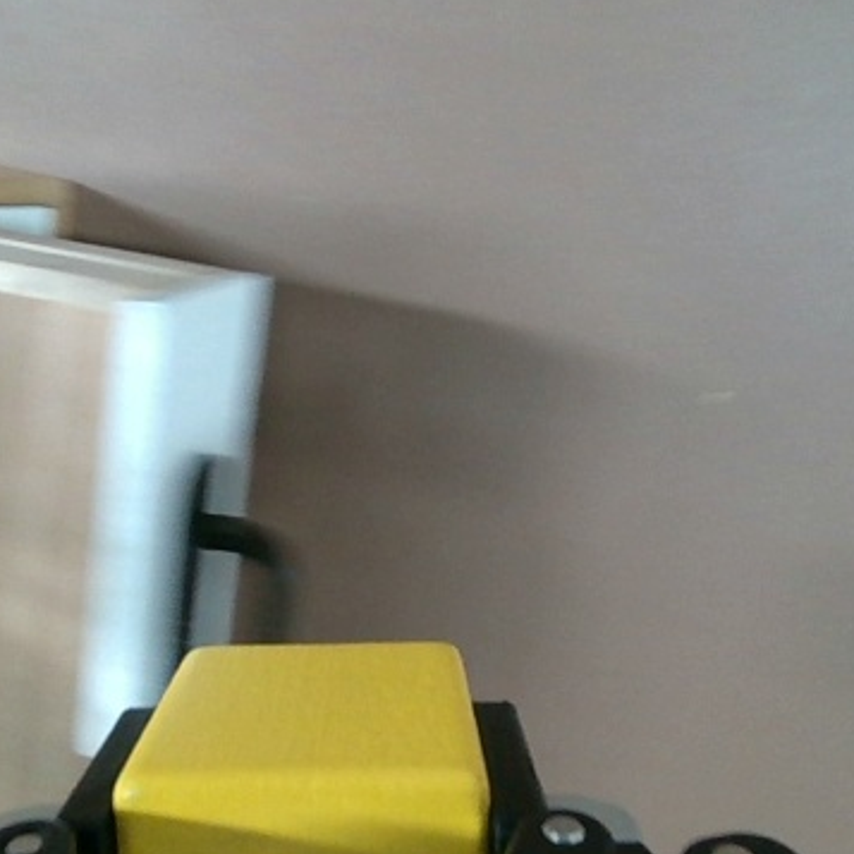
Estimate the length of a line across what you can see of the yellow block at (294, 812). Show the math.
Real size ≈ 4.8 cm
Edge pixels: (118, 812), (486, 812)
Size in pixels = 486 − 118 = 368 px
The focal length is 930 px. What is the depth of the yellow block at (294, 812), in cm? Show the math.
Depth = focal length × real size / size in pixels = 930 × 4.8 / 368 = 12.1 cm
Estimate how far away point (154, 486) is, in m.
0.254
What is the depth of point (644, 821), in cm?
43.6
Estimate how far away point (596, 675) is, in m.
0.429
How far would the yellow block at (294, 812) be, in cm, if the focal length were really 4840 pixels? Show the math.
Depth = focal length × real size / size in pixels = 4840 × 4.8 / 368 = 63.1 cm
